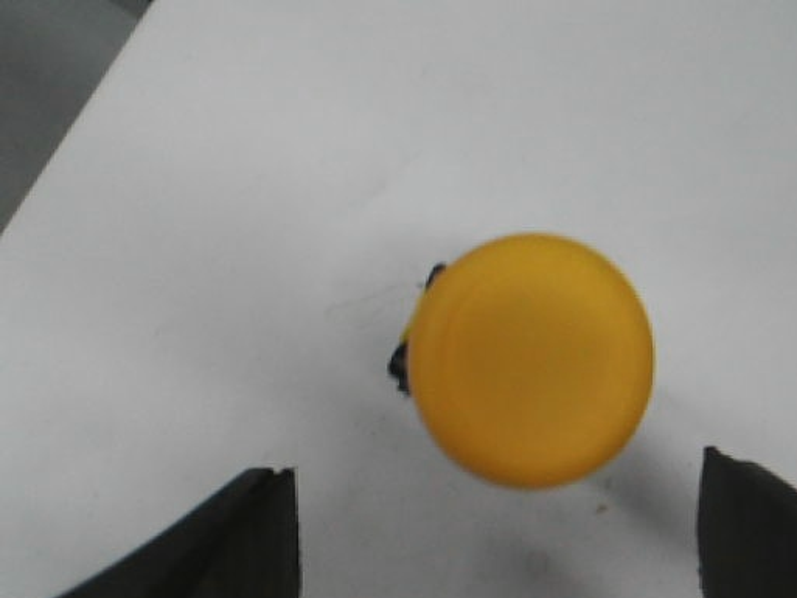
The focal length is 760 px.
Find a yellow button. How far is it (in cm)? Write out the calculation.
Position in the image: (530, 340)
Opposite edges: (530, 235), (530, 486)
Size in pixels = 486 − 235 = 251 px
Physical size ≈ 3.9 cm
Depth = focal length × physical size / size in pixels = 760 × 3.9 / 251 = 11.8 cm
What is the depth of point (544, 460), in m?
0.117
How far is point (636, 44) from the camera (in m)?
0.203
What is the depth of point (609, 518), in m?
0.194
